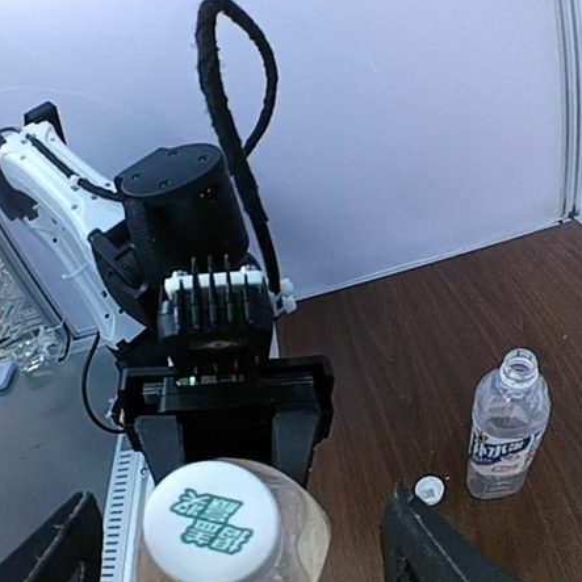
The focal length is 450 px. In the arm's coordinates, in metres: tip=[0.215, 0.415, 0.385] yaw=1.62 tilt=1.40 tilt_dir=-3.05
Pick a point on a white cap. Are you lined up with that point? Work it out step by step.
White cap: pixel (212, 524)
Where the gripper would land, going straight down: (242, 518)
Gap right in the picture ≈ -0.003 m
Gap up in the picture ≈ -0.006 m
Picture right, in the arm's axes = (cos(yaw), sin(yaw)) = (cos(1.62), sin(1.62)) = (-0.049, 0.999)
Picture up, in the arm's axes = (-sin(yaw), cos(yaw)) = (-0.999, -0.049)
Move = gap right × picture right + gap up × picture up = -0.003 × (-0.049, 0.999) + (-0.006) × (-0.999, -0.049) = (0.006, -0.003) m
New position = tip + move = (0.215, 0.415) + (0.006, -0.003) = (0.221, 0.412) m
Distance to move = √(0.006² + (-0.003)²) = 0.007 m
Lined up (within 0.02 m)? 0.007 < 0.02, so yes
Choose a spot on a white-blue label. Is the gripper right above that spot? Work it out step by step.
White-blue label: pixel (495, 456)
Where the gripper would land, going straight down: (242, 518)
Gap right in the picture ≈ 0.152 m
Gap up in the picture ≈ 0.130 m
Picture right, in the arm's axes = (cos(yaw), sin(yaw)) = (cos(1.62), sin(1.62)) = (-0.049, 0.999)
Picture up, in the arm's axes = (-sin(yaw), cos(yaw)) = (-0.999, -0.049)
Move = gap right × picture right + gap up × picture up = 0.152 × (-0.049, 0.999) + 0.130 × (-0.999, -0.049) = (-0.137, 0.145) m
New position = tip + move = (0.215, 0.415) + (-0.137, 0.145) = (0.078, 0.560) m
Distance to move = √((-0.137)² + 0.145²) = 0.199 m
Lined up (within 0.02 m)? 0.199 ≥ 0.02, so no
